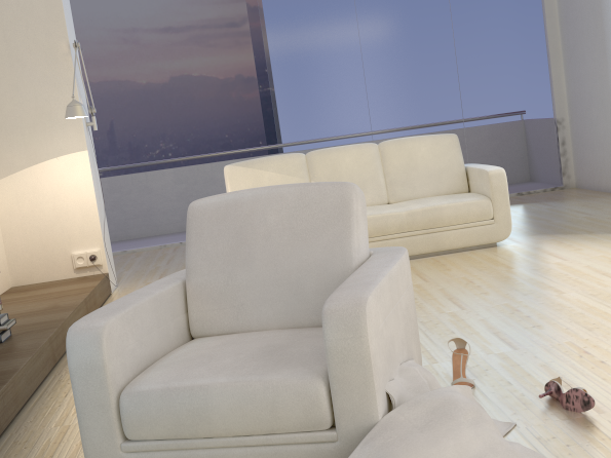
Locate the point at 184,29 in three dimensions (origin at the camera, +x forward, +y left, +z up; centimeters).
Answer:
(1534, 201, 333)

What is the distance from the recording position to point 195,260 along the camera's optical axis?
3194 millimetres

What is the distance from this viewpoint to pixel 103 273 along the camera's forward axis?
6.91 m

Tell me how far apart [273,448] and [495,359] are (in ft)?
4.73

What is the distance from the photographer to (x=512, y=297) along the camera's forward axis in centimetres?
483

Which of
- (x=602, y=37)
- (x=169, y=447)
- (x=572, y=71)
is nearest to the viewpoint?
(x=169, y=447)

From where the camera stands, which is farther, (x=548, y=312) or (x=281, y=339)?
(x=548, y=312)

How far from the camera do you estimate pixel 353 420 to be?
248cm

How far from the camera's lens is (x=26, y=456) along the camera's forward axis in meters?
3.38

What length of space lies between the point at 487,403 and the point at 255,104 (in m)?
13.6

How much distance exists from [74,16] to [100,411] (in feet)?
40.0

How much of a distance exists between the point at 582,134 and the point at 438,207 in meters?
3.55

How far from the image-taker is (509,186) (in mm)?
9758

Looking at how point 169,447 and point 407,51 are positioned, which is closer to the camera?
point 169,447

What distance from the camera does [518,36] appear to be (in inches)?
378

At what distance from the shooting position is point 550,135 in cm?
973

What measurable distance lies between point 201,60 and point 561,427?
1345 centimetres

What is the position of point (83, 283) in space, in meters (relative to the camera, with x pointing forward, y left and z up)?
(6.51, 1.56, -0.39)

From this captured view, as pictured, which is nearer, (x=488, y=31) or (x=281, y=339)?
(x=281, y=339)

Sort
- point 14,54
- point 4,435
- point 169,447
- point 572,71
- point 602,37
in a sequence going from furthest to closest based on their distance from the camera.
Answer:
1. point 572,71
2. point 602,37
3. point 14,54
4. point 4,435
5. point 169,447

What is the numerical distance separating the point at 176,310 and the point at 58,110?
4.06 metres

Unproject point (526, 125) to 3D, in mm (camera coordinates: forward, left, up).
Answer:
(9706, -2378, 1112)

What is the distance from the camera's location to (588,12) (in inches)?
345
